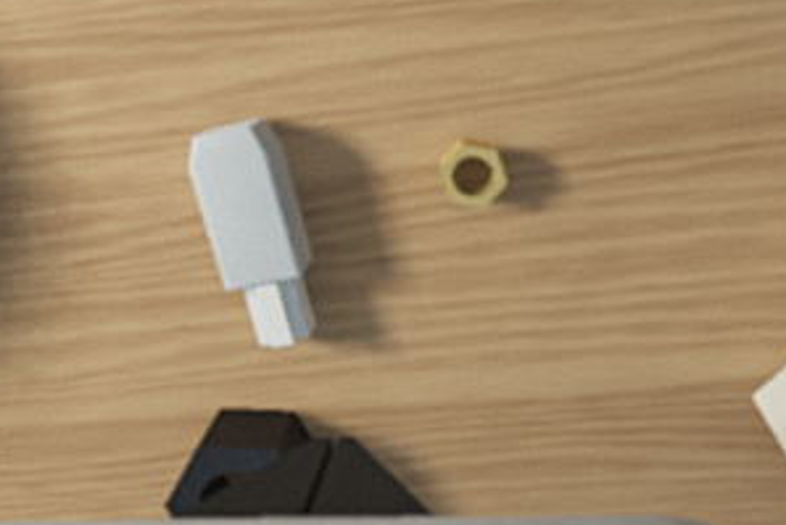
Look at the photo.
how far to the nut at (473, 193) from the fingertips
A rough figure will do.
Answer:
6 cm.
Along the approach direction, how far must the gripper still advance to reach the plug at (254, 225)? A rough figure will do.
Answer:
3 cm.
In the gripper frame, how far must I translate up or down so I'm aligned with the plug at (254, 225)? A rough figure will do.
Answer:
Up 4 cm.
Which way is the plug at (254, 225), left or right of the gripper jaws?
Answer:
Left.
